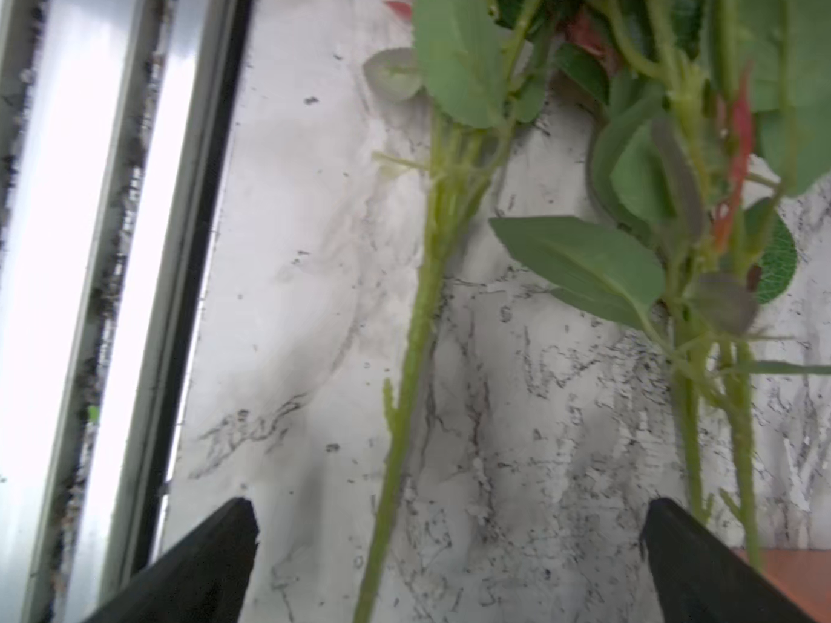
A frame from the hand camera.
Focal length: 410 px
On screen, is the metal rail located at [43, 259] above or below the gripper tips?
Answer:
Above.
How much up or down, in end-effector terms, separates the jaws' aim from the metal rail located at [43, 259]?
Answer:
Up by 4.4 cm.
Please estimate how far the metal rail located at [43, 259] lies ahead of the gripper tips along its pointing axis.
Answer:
4.7 cm.
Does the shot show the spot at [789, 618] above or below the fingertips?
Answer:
Below.
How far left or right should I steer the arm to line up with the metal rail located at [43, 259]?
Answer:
Left by 12.1 cm.
